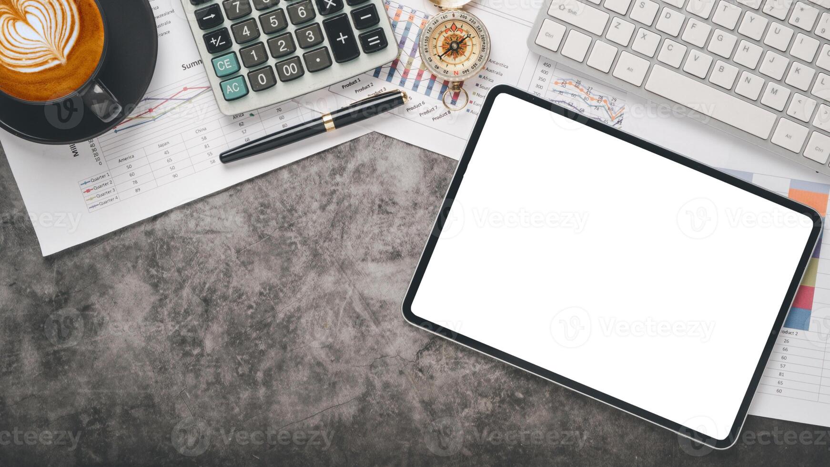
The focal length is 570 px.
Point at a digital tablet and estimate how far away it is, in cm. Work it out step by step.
Location: (612, 265)
Opposite edges: (446, 198), (778, 331)
Apparent size = sqrt((778 - 446)^2 + (331 - 198)^2) = 358 px
Physical size ≈ 24.0 cm
Distance = focal length * physical size / apparent size = 570 * 24.0 / 358 = 38.2 cm
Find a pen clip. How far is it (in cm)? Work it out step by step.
Location: (382, 94)
Opposite edges: (346, 105), (406, 93)
Apparent size = sqrt((406 - 346)^2 + (105 - 93)^2) = 61 px
Physical size ≈ 4.3 cm
Distance = focal length * physical size / apparent size = 570 * 4.3 / 61 = 40.2 cm
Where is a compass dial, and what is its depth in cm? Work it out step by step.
Location: (454, 45)
Opposite edges: (443, 78), (466, 12)
Apparent size = sqrt((466 - 443)^2 + (78 - 12)^2) = 70 px
Physical size ≈ 4.9 cm
Distance = focal length * physical size / apparent size = 570 * 4.9 / 70 = 39.9 cm
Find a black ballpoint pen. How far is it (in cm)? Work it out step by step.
Location: (318, 124)
Opposite edges: (219, 159), (405, 95)
Apparent size = sqrt((405 - 219)^2 + (159 - 95)^2) = 197 px
Physical size ≈ 14.0 cm
Distance = focal length * physical size / apparent size = 570 * 14.0 / 197 = 40.5 cm
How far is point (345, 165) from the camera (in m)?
0.42
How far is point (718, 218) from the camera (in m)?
0.38
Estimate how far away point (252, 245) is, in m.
0.42
